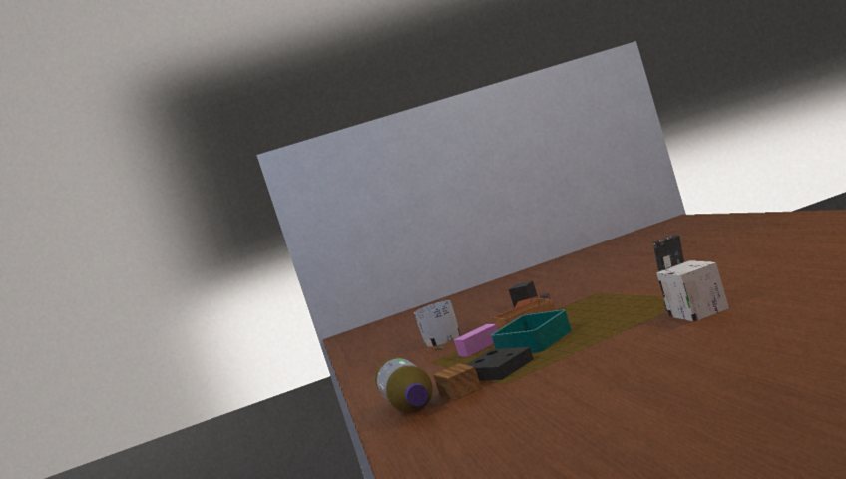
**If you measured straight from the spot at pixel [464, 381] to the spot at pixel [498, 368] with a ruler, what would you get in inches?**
~2.2 in

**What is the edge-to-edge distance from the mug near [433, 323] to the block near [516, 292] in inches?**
~5.2 in

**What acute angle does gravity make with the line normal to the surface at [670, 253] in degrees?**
~79 deg

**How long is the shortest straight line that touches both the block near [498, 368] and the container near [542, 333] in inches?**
~0.9 in

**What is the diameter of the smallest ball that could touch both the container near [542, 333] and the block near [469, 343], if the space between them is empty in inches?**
~1.9 in

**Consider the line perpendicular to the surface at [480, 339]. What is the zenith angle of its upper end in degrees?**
~89 deg

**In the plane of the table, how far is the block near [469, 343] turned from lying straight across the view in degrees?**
~34 deg

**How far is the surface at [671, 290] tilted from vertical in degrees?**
~0 deg

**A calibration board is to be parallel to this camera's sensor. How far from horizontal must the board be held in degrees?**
~86 deg

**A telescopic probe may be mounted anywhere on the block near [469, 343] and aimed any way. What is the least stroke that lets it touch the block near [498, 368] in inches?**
~3.6 in

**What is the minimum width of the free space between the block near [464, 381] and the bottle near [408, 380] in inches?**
~0.4 in

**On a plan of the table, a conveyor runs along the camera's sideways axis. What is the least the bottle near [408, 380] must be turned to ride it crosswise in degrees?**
~14 deg

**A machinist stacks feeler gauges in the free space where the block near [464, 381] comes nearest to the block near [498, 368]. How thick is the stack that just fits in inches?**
~0.5 in

